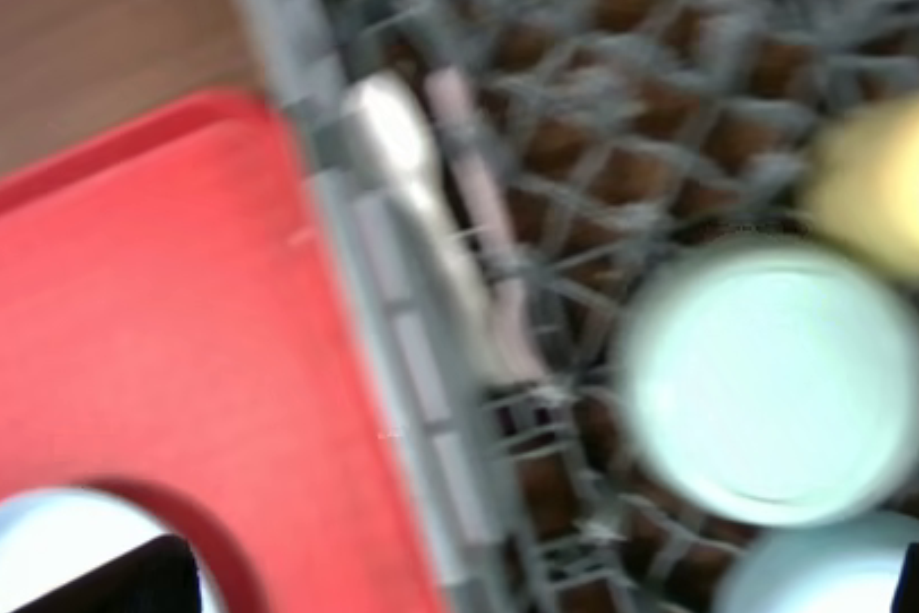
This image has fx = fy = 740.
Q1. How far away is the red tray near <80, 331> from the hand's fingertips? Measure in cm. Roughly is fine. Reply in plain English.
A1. Straight-line range from the fingertips to the red tray near <80, 331>: 40 cm.

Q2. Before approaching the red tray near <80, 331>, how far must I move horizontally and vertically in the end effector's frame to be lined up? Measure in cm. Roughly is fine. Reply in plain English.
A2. The in-plane displacement from the gripper axis to the red tray near <80, 331> amounts to 26 cm to the left and 11 cm down.

